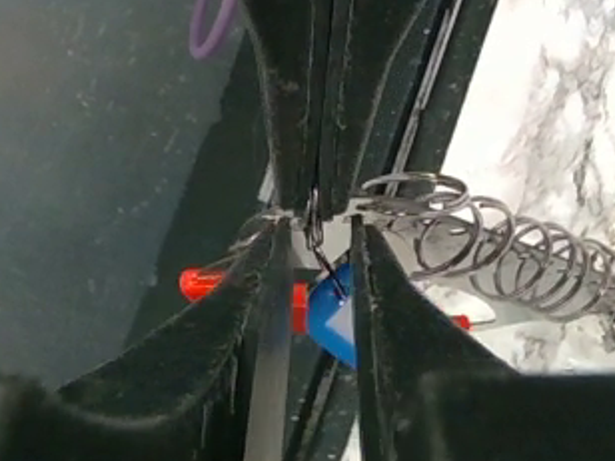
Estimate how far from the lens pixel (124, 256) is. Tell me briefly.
Maybe 0.476m.
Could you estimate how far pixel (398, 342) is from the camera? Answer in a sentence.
That's 0.092m.
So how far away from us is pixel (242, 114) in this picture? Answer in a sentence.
I'd say 0.454m.
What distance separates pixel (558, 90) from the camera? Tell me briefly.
Looks like 0.353m.
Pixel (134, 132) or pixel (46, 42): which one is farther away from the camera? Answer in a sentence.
It's pixel (46, 42).
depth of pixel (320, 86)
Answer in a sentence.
It's about 0.112m away.
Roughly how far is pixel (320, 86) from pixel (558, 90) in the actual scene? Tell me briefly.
Estimated: 0.270m.
